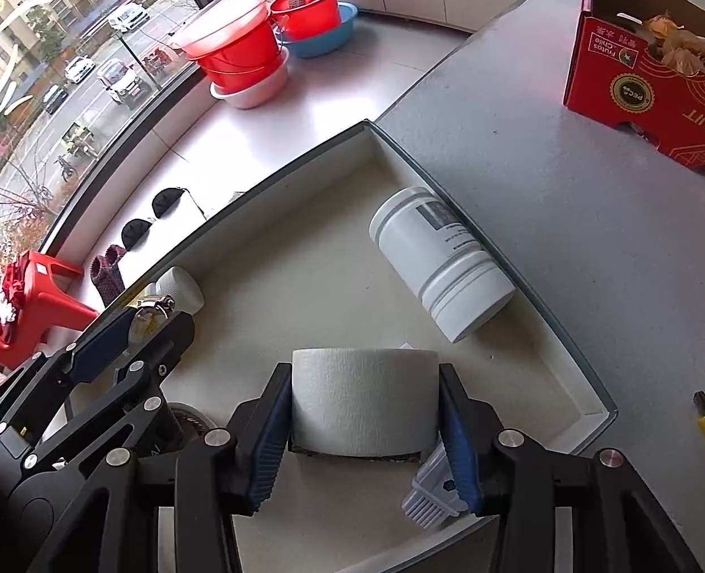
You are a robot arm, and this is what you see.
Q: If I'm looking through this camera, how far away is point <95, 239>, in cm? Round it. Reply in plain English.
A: From the lens, point <95, 239> is about 114 cm away.
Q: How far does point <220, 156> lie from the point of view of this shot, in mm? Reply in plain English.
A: From the viewpoint of this photo, point <220, 156> is 1088 mm away.
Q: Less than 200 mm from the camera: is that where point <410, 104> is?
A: No
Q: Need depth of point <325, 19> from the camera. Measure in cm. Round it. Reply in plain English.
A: From where the picture was taken, point <325, 19> is about 103 cm away.
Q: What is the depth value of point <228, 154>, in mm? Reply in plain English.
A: In camera coordinates, point <228, 154> has a depth of 1080 mm.
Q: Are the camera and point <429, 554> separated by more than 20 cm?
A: No
